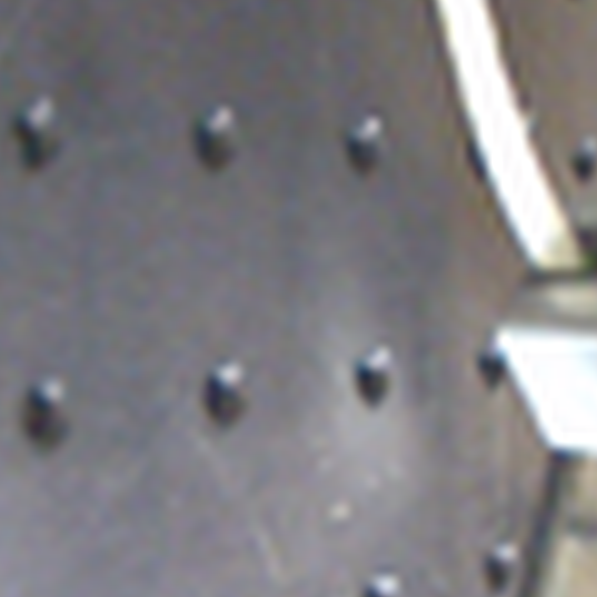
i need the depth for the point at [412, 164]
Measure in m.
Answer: About 0.153 m.
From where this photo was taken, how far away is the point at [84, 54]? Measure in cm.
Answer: About 12.3 cm.
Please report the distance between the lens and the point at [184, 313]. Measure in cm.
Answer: About 13.0 cm.
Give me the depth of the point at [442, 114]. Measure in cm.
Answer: About 15.7 cm.
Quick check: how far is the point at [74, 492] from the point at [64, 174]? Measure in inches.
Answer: About 1.1 in.
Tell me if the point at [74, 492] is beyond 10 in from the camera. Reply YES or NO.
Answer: NO.
